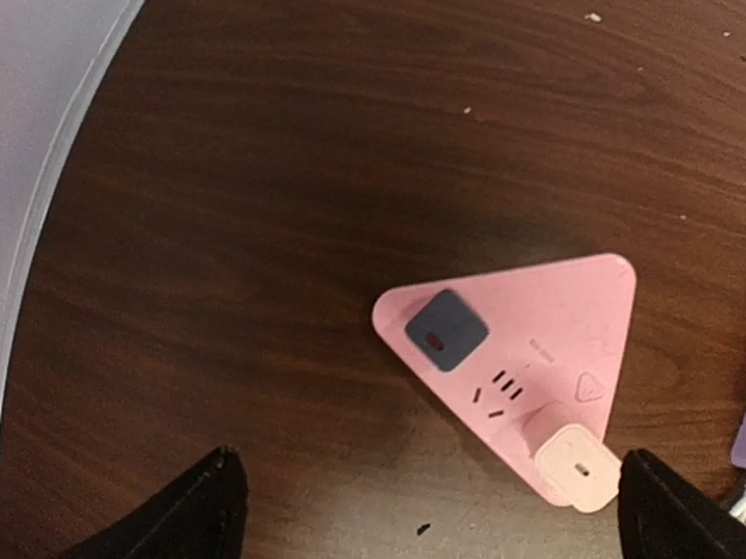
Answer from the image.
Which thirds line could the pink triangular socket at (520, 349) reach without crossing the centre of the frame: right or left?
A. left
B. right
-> B.
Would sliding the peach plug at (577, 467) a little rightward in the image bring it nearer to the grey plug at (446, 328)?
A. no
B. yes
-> A.
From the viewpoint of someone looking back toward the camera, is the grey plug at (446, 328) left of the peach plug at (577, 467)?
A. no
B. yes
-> A.
